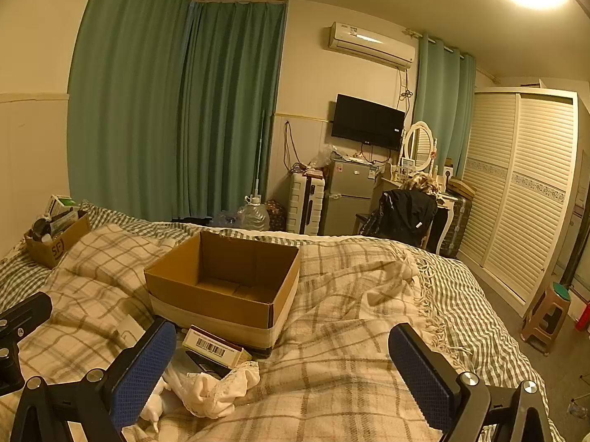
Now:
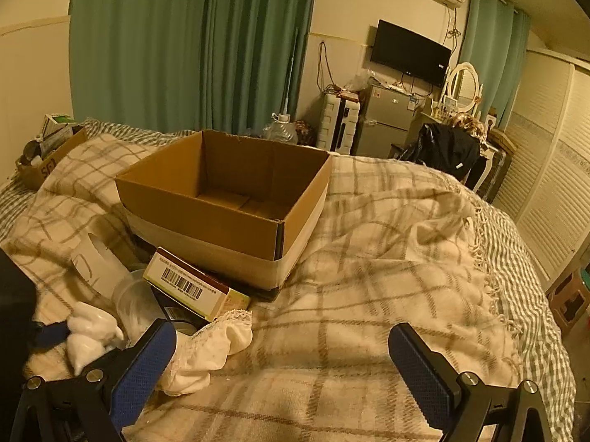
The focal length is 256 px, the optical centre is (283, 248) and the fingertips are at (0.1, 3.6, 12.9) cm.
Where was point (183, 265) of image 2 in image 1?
[209, 335]
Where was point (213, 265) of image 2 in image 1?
[224, 334]
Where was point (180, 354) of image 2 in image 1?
[219, 389]
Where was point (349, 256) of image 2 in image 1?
[319, 321]
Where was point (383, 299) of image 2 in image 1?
[343, 347]
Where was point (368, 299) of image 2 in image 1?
[333, 348]
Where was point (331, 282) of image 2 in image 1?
[307, 340]
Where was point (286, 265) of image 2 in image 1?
[275, 332]
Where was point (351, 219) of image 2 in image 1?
[318, 294]
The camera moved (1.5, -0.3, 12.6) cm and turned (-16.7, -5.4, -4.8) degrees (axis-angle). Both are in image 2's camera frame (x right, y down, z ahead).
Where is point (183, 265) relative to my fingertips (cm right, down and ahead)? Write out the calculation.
In image 1: (209, 335)
Lens distortion: small
Without the rotation = (209, 335) rotated by (16.7, 5.4, 4.8) degrees = (234, 251)
Shift in x = 234 - 183 = 51 px
Pixels from centre = 234 - 283 = -49 px
Depth = (focal length * move right - pixels from centre * move ahead) / shift = (256 * 1.5 - (-49) * 12.6) / 51 = (384 - (-617.4)) / 51 = 1001.4 / 51 = 19.6 cm
Right of the camera ~ -8.1 cm
Down from the camera ~ 1.3 cm
From the fingertips = (right, down, depth) - fingertips = (-8.1, 1.3, 19.6) - (0.1, 3.6, 12.9) = (-8.2, -2.3, 6.7) cm
Would the fingertips close on that exact spot? no
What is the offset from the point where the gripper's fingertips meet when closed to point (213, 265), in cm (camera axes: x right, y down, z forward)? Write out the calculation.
In image 1: (224, 334)
Lens distortion: too large to triangulate
Depth by eye ~ 26.8 cm
Right of the camera ~ -7.5 cm
Down from the camera ~ 1.8 cm
From the fingertips = (right, down, depth) - fingertips = (-7.5, 1.8, 26.8) - (0.1, 3.6, 12.9) = (-7.6, -1.8, 13.9) cm
Would the fingertips close on that exact spot? no
